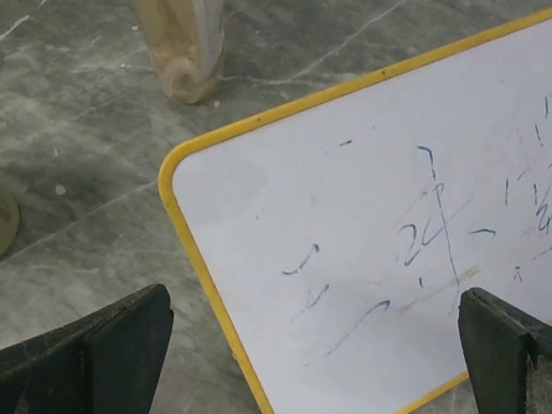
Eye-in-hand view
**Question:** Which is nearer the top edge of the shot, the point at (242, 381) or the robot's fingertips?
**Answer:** the robot's fingertips

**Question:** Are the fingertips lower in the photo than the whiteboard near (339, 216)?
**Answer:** yes

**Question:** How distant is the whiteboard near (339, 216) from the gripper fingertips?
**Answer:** 117 mm

